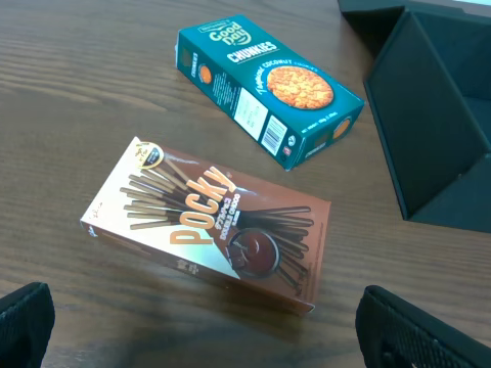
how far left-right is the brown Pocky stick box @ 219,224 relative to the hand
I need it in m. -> 0.011 meters to the right, roughly.
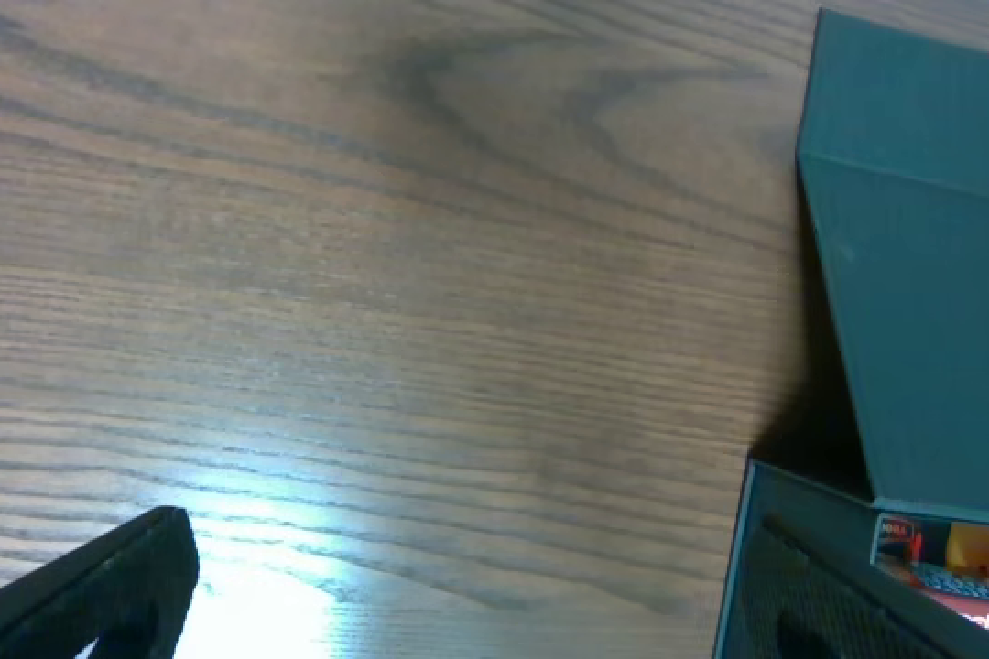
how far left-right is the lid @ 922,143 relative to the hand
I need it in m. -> 0.252 meters to the right, roughly.
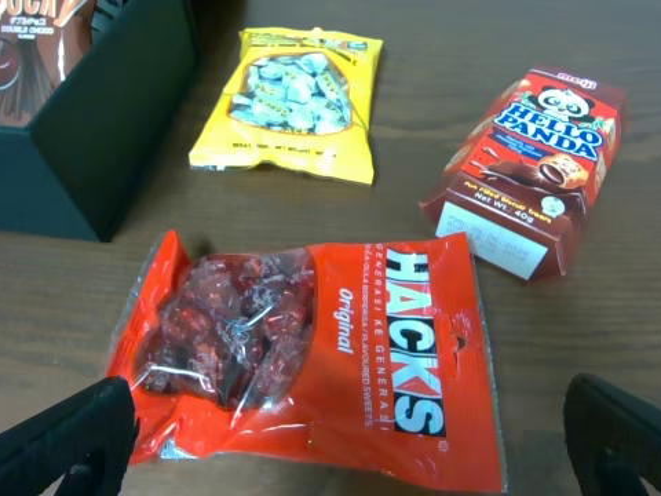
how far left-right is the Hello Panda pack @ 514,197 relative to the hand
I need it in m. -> 0.084 meters to the right, roughly.
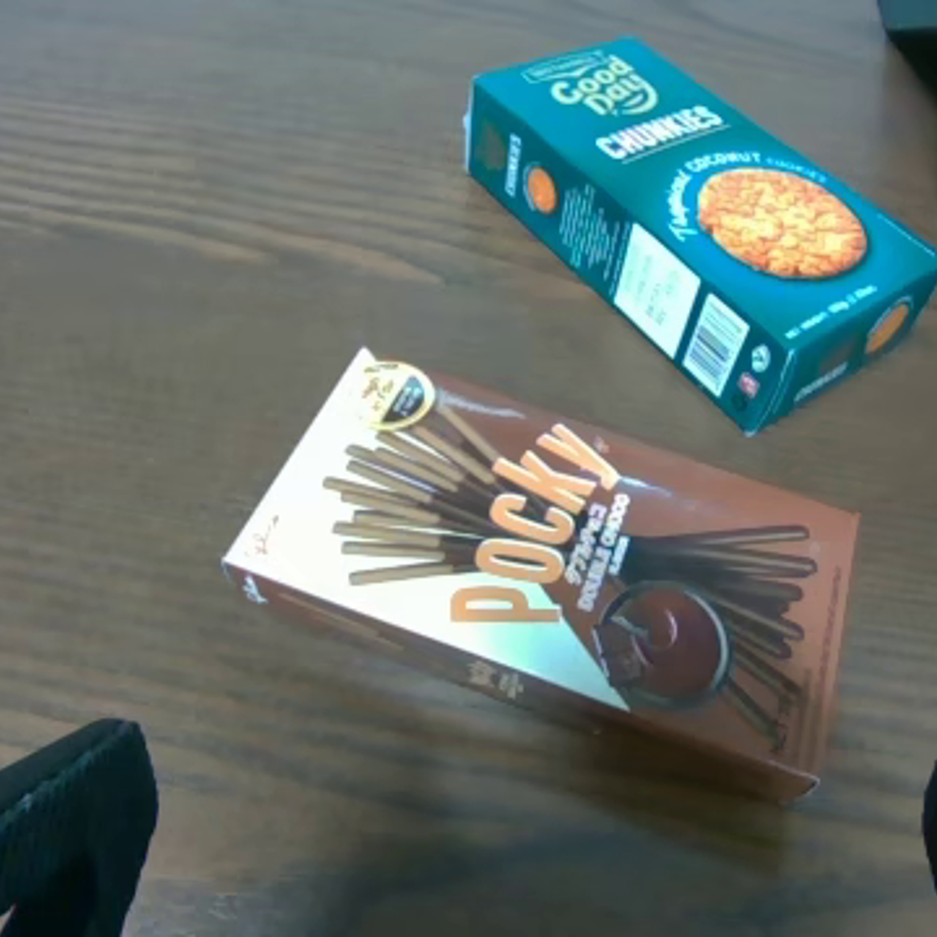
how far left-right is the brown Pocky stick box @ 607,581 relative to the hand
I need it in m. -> 0.018 meters to the right, roughly.
